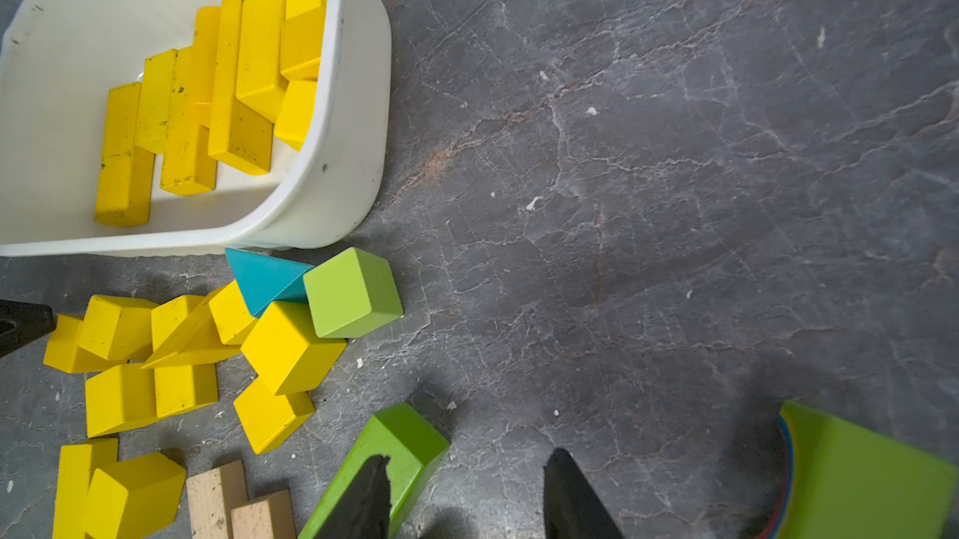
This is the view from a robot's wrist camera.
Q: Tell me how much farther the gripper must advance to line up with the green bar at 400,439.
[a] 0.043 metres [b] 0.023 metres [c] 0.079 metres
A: [a] 0.043 metres
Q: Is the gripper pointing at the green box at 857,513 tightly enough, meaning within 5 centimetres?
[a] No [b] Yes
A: [a] No
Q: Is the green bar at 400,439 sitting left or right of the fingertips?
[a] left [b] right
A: [a] left
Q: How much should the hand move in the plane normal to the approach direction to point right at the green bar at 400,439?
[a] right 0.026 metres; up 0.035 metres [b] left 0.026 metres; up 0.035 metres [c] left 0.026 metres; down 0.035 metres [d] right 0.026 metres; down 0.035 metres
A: [c] left 0.026 metres; down 0.035 metres
